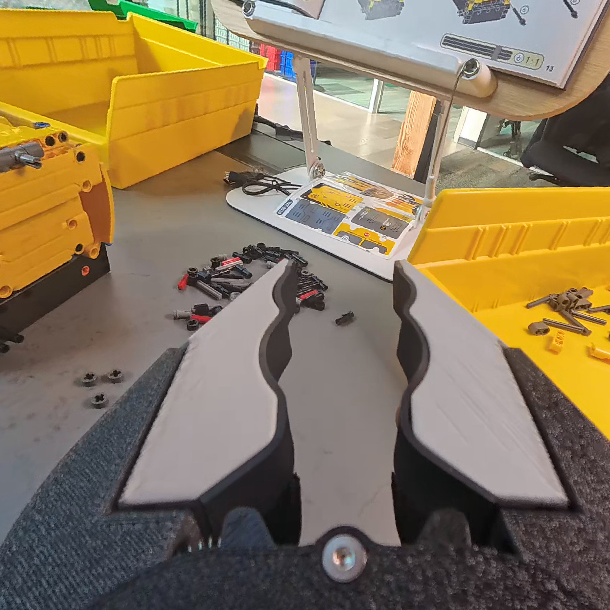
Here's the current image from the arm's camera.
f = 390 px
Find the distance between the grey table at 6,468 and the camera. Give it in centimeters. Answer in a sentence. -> The grey table at 6,468 is at a depth of 18.7 centimetres.
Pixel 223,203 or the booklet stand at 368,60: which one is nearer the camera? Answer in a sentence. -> Depth-wise, of pixel 223,203 and the booklet stand at 368,60, the nearer is the booklet stand at 368,60.
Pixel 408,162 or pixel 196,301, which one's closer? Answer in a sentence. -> In the depth comparison of pixel 196,301 and pixel 408,162, the closer one is pixel 196,301.
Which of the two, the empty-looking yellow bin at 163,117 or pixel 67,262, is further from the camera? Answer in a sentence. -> Ranking the empty-looking yellow bin at 163,117 and pixel 67,262 by depth, the farther comes out as the empty-looking yellow bin at 163,117.
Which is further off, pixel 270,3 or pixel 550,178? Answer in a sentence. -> Looking at pixel 270,3 and pixel 550,178, the one further back is pixel 550,178.
